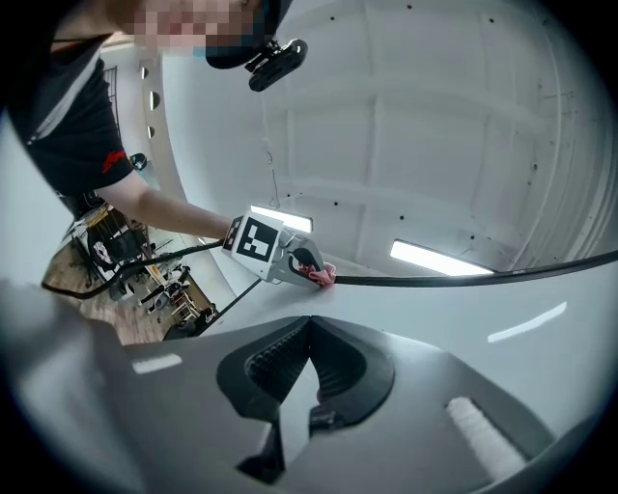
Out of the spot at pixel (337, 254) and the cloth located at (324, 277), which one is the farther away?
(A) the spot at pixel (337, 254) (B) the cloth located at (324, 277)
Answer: (A)
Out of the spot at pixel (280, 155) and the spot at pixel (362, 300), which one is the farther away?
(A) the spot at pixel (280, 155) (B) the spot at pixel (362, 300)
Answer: (A)
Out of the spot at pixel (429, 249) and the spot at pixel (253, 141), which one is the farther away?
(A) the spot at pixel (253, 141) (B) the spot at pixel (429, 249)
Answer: (A)
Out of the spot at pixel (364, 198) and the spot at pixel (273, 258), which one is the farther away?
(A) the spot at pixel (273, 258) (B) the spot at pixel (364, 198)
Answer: (B)
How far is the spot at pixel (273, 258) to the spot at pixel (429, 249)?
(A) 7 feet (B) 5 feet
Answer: (B)
